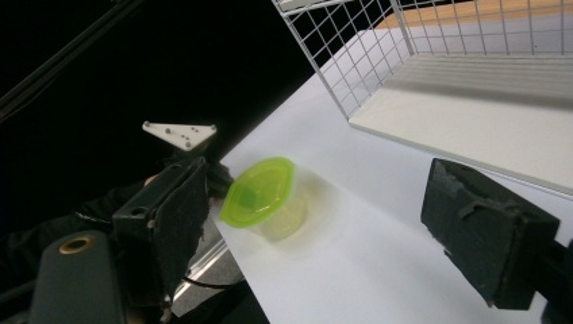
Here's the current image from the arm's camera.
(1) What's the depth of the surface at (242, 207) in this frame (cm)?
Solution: approximately 36.8 cm
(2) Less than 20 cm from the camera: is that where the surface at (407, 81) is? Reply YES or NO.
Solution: NO
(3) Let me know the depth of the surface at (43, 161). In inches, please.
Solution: approximately 40.3 in
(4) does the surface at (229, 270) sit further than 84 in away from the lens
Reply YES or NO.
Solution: NO
